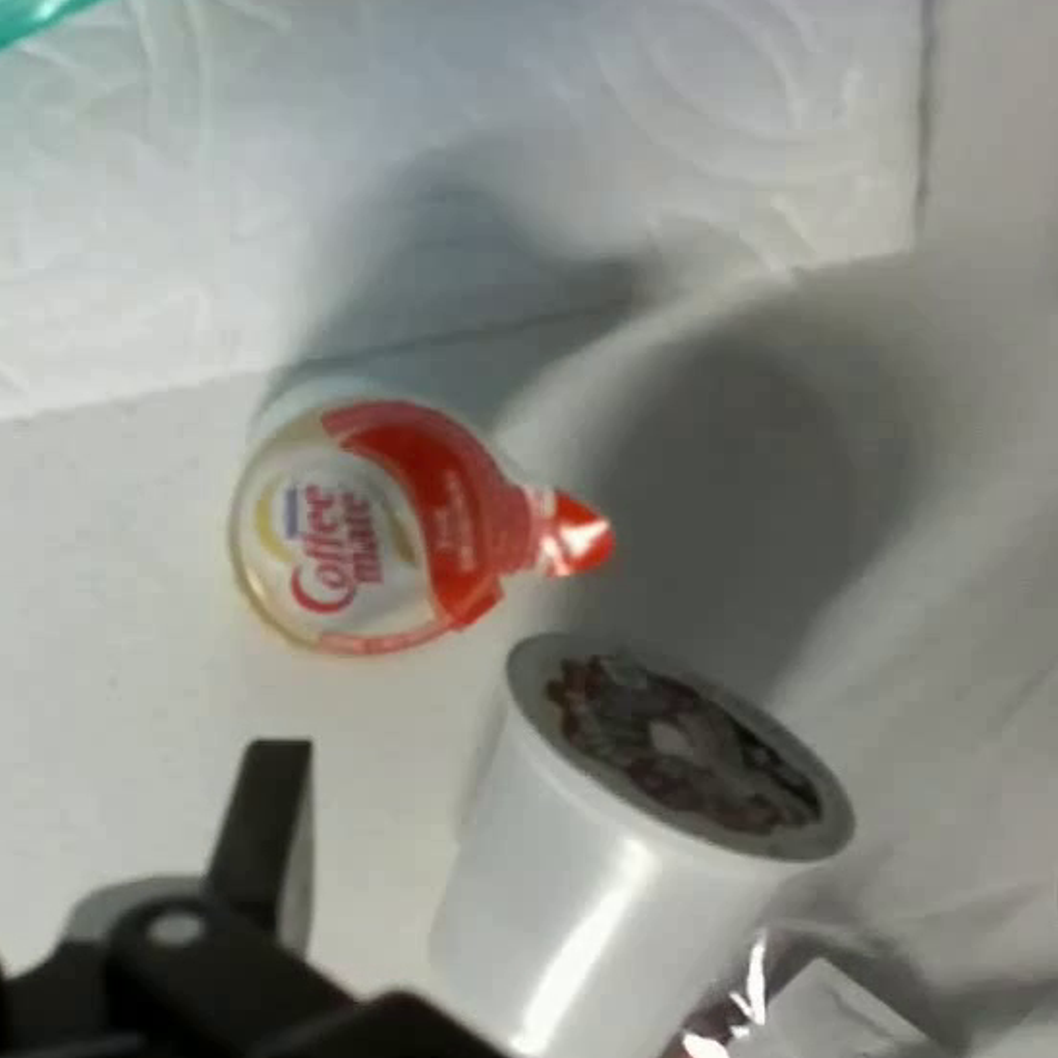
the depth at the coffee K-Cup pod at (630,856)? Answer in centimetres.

16.8 cm

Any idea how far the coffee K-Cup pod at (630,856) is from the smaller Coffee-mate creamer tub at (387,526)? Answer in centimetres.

4.9 cm

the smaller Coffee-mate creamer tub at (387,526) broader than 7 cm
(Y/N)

N

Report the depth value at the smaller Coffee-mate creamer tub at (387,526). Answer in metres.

0.168 m

